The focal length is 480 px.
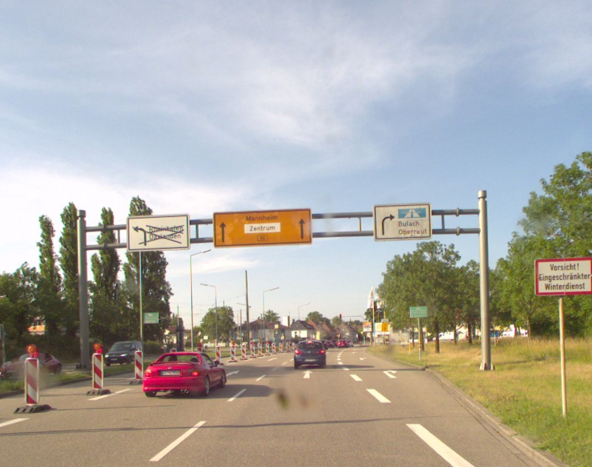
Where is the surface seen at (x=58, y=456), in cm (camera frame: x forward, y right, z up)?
(588, -315, -287)

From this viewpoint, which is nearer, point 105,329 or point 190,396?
point 190,396

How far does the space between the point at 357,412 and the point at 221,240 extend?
12822mm

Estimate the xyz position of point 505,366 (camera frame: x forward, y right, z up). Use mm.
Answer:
(20195, 9139, -5658)

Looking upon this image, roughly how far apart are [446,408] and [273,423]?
13.3 ft

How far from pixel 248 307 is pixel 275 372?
41785mm

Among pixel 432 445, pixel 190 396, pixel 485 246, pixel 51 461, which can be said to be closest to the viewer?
pixel 51 461

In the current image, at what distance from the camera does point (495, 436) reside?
697 cm

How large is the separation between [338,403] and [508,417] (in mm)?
4121

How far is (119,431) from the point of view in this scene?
25.0ft

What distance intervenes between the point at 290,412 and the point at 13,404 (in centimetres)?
732

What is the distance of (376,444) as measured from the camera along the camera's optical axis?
21.4ft

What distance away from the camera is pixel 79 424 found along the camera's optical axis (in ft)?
27.6

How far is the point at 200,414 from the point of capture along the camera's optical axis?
924 centimetres

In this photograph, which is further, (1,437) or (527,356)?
(527,356)

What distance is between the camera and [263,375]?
19365mm

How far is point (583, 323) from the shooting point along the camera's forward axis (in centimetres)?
5444

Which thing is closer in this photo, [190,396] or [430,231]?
[190,396]

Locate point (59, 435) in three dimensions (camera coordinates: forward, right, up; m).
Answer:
(7.38, -3.90, -3.23)

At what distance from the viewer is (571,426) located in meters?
6.47

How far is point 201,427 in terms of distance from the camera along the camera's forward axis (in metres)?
7.87

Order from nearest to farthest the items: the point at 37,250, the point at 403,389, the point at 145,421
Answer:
the point at 145,421 → the point at 403,389 → the point at 37,250

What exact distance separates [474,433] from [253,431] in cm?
360
